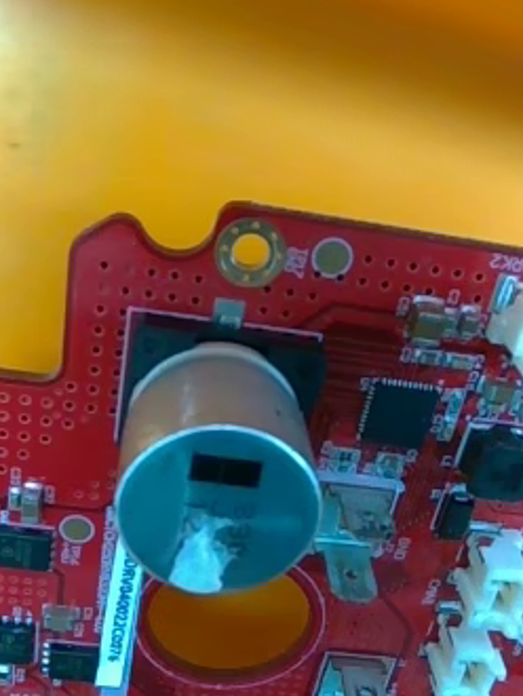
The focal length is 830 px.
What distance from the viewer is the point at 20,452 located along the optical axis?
9.0 centimetres

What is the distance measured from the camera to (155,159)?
9.7cm

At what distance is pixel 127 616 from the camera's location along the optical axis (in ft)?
0.318

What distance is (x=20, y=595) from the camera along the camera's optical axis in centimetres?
9.5

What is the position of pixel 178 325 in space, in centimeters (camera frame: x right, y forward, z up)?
(-0.9, 9.3, 0.2)

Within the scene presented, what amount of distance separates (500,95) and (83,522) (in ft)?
0.231

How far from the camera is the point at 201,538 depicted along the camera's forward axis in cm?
7.3

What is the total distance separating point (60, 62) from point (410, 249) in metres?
0.043

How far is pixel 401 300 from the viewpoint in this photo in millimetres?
89

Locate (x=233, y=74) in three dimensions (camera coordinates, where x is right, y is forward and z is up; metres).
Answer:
(-0.003, 0.096, 0.030)

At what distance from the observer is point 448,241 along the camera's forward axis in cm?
8.8

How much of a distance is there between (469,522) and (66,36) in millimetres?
71

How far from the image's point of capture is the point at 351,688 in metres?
0.103

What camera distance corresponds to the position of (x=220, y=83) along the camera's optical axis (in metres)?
0.096

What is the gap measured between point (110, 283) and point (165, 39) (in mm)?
27

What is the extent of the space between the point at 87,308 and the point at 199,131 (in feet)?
0.079

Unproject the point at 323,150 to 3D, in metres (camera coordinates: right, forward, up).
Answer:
(0.007, 0.101, 0.023)

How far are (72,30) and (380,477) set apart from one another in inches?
2.35
